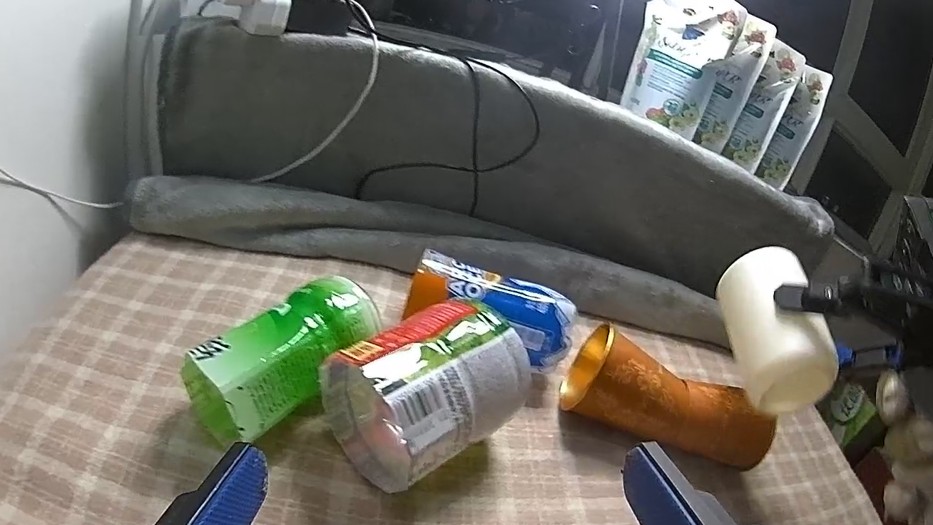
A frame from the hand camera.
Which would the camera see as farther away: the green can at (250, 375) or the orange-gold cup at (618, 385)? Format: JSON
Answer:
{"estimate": "orange-gold cup"}
